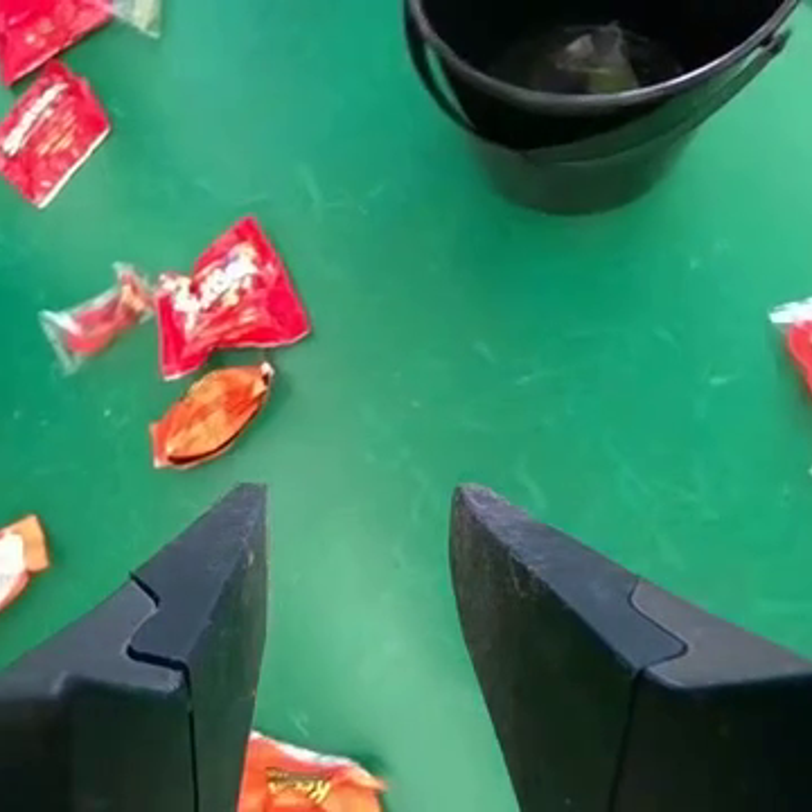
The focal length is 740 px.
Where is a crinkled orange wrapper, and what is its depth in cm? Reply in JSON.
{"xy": [208, 418], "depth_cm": 37.4}
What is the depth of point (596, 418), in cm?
34.0
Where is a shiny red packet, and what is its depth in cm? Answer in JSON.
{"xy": [53, 131], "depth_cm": 46.1}
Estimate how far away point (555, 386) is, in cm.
34.9
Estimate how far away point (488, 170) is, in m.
0.37
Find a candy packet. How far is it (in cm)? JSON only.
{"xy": [82, 328], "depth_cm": 40.9}
